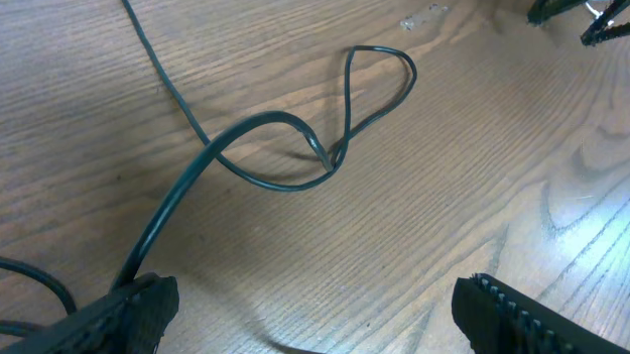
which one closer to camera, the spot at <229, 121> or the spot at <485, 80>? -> That's the spot at <229, 121>.
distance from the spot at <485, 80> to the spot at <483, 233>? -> roughly 18.2 cm
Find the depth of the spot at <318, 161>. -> It's about 27.2 cm away.
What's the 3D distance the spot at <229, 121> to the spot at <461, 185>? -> Just about 21.5 cm.
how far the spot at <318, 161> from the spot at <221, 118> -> Estimated: 8.6 cm.
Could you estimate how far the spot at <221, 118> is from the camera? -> The spot at <221, 118> sits about 26.4 cm away.
